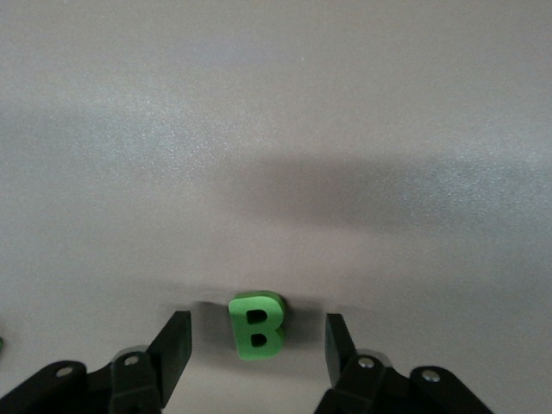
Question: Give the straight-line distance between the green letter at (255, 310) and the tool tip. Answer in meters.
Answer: 0.014

